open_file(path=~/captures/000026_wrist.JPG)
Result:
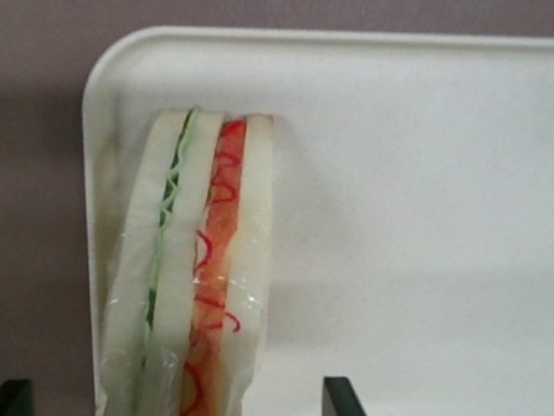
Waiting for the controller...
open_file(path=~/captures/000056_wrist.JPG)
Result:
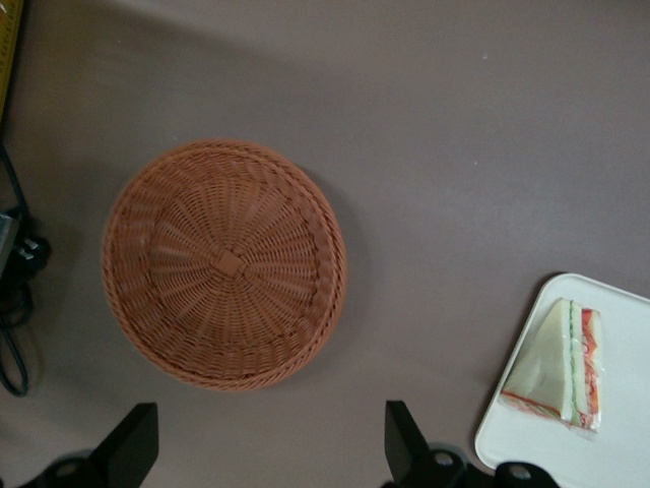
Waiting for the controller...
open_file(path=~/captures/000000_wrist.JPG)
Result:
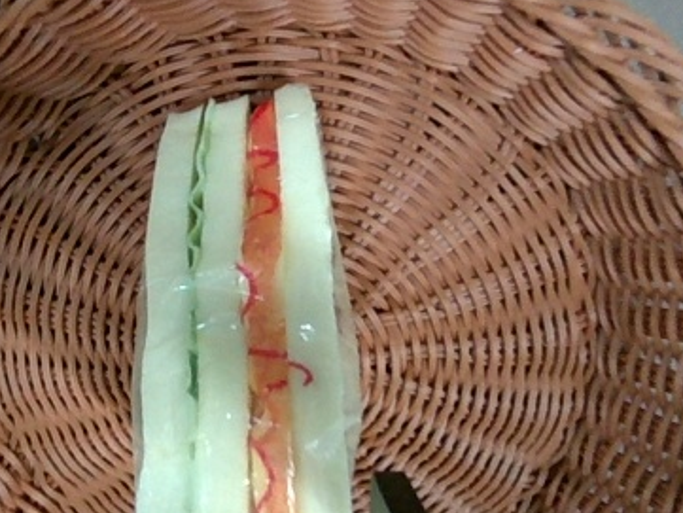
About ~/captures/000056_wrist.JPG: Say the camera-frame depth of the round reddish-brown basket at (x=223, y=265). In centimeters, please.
49.4
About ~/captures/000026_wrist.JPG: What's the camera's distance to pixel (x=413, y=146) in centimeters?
24.2
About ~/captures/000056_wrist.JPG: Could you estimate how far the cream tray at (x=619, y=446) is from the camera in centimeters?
48.9
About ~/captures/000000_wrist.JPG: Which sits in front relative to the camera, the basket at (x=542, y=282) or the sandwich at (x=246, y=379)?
sandwich
